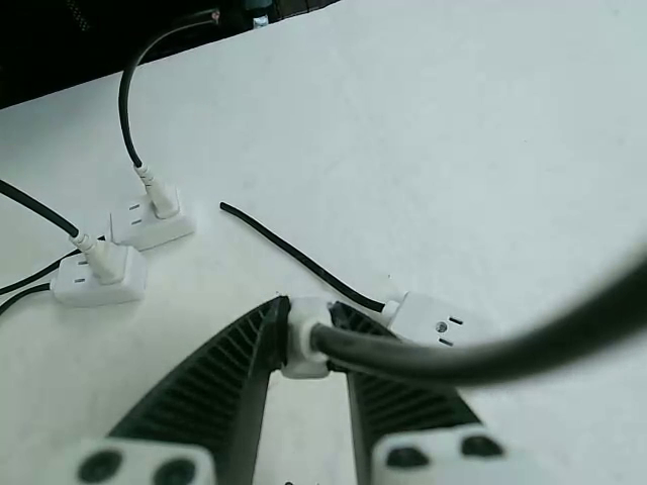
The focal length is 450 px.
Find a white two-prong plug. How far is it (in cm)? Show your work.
Position in the image: (106, 275)
Opposite edges: (60, 265), (144, 288)
Size in the image = √((144 - 60)² + (288 - 265)²) = 87 px
Actual size ≈ 5.3 cm
Distance from the camera = focal length · actual size / size in the image = 450 · 5.3 / 87 = 27.4 cm
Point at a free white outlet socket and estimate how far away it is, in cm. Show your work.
Position in the image: (135, 226)
Opposite edges: (141, 197), (158, 245)
Size in the image = √((158 - 141)² + (245 - 197)²) = 51 px
Actual size ≈ 3.1 cm
Distance from the camera = focal length · actual size / size in the image = 450 · 3.1 / 51 = 27.4 cm
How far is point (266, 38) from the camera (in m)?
0.37
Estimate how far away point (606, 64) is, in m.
0.30
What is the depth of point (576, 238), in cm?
25.1
